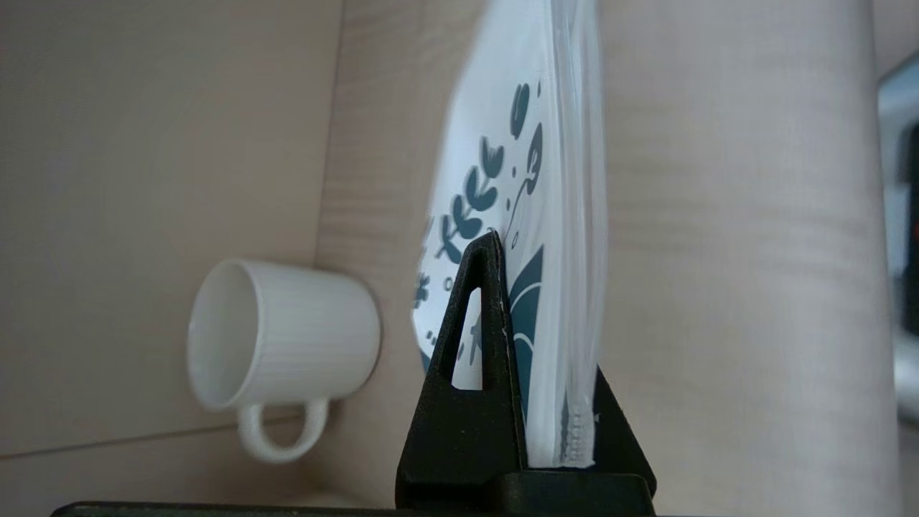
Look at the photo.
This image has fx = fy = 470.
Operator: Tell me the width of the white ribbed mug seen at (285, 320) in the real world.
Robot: Approximately 0.118 m.
